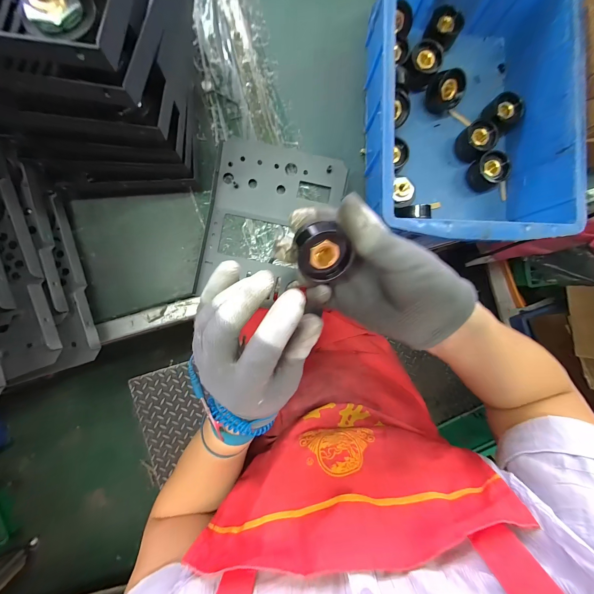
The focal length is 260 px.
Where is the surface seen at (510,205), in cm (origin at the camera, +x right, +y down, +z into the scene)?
(27.0, -11.6, 32.8)

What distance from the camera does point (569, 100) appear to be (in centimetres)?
26.3

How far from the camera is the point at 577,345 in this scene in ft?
2.671

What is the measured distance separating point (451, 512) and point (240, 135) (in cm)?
42.5

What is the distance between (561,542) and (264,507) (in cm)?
21.3

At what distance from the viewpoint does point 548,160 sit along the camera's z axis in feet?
0.925

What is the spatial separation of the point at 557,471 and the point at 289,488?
216 millimetres

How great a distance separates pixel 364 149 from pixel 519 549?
0.386 meters

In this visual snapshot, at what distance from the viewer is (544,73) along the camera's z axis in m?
0.289

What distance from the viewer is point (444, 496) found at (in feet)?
0.711

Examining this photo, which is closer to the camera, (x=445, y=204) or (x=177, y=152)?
(x=177, y=152)

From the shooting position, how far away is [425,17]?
30.9cm

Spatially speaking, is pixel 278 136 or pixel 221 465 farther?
pixel 278 136

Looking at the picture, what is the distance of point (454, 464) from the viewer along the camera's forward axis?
0.246 metres

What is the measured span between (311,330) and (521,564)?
0.653 ft

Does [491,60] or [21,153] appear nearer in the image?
[21,153]

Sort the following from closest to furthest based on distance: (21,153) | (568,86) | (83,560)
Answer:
(21,153) < (568,86) < (83,560)

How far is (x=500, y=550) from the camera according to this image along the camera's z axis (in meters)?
0.175

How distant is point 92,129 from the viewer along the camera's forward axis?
8.70 inches

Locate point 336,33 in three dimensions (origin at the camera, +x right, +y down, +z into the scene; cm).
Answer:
(5.0, -33.1, 32.6)

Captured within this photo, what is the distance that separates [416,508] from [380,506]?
0.094 ft

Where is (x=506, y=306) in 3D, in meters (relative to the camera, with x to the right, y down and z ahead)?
(0.832, 0.038, 1.034)

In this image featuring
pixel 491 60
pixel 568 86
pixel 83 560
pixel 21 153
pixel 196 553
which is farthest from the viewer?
pixel 83 560
